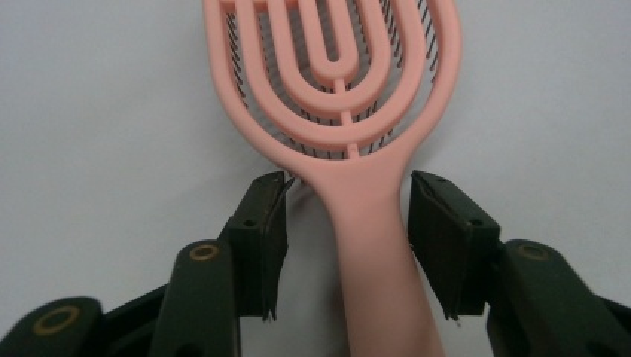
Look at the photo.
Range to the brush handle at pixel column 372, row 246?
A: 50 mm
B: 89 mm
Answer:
B
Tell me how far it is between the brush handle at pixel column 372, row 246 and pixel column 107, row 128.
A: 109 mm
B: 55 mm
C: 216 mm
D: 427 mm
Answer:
A
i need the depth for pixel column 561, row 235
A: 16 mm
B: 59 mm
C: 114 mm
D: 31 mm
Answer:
C
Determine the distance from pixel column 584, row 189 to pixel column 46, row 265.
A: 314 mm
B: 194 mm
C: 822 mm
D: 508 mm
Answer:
B
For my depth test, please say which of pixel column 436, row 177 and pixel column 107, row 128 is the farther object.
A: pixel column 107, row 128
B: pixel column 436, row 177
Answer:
A
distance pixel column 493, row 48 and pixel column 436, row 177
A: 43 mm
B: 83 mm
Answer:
B
